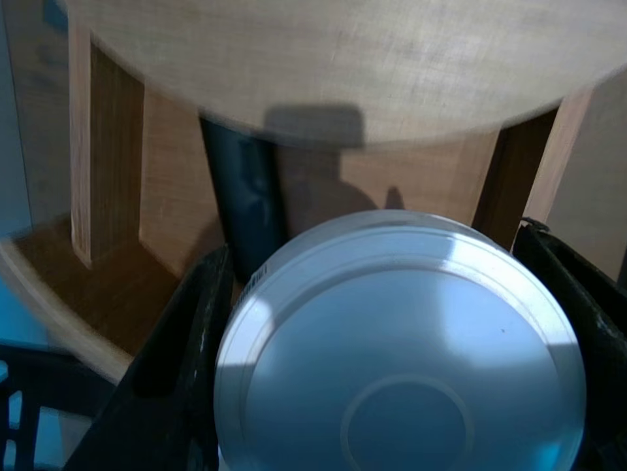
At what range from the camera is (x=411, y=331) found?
6.8cm

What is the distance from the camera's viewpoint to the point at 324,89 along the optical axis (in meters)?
0.198

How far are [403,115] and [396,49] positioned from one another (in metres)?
0.029

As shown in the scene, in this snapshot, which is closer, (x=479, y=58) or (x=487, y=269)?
(x=487, y=269)

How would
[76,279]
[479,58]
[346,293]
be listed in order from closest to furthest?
[346,293]
[479,58]
[76,279]

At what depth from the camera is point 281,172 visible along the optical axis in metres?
0.306

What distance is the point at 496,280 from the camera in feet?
0.232

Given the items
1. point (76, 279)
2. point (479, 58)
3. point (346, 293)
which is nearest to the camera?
point (346, 293)

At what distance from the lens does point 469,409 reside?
7.0 cm

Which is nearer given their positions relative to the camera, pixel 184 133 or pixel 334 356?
pixel 334 356

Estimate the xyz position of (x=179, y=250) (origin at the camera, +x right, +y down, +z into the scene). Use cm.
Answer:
(-10.7, 1.2, 33.3)

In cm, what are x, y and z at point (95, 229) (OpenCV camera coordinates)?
(-14.5, -0.4, 27.5)

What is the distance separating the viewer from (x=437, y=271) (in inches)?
2.69

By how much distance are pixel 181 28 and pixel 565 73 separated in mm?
173

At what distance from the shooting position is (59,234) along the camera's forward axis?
0.273 metres

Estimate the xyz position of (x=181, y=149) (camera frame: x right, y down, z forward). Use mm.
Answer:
(-98, -64, 310)

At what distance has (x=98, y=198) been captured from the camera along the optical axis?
27.2cm

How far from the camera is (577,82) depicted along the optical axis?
0.185 meters

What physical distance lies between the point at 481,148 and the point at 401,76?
0.384 ft

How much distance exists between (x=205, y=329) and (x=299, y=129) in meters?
0.149

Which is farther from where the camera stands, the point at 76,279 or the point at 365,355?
the point at 76,279
